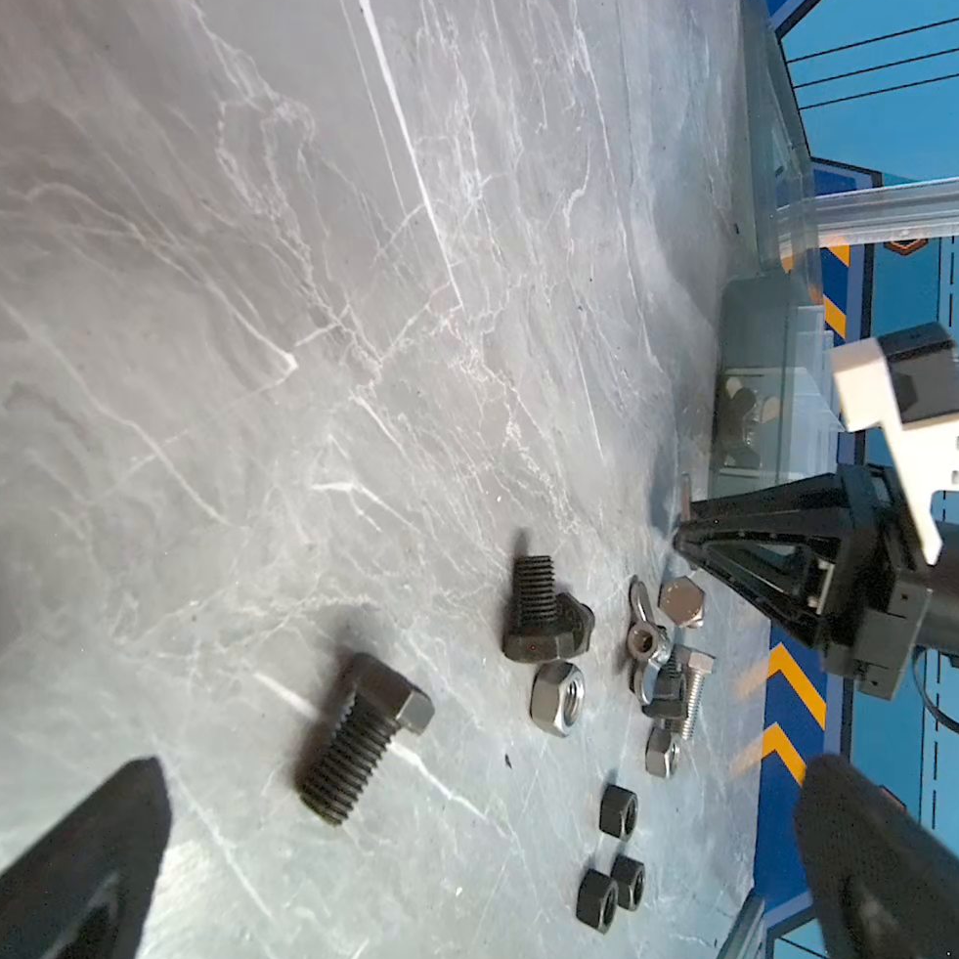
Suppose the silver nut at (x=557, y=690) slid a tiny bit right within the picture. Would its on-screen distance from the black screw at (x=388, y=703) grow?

yes

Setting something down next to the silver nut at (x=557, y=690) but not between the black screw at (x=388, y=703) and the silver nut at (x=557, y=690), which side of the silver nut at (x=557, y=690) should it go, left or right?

right

